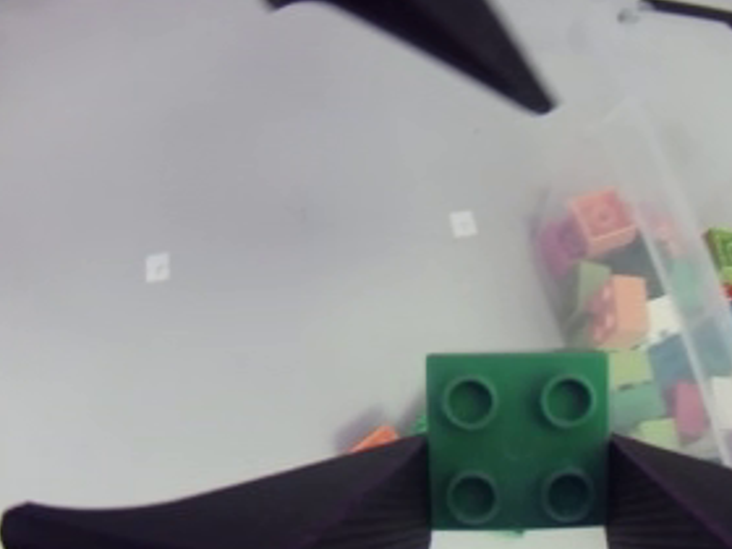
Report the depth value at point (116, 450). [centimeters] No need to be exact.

about 31 cm

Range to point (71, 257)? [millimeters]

about 363 mm

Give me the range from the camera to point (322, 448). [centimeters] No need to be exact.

about 31 cm

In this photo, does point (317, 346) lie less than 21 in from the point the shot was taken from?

yes

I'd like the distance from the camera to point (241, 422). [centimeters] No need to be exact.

about 32 cm

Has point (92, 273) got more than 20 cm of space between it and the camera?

yes

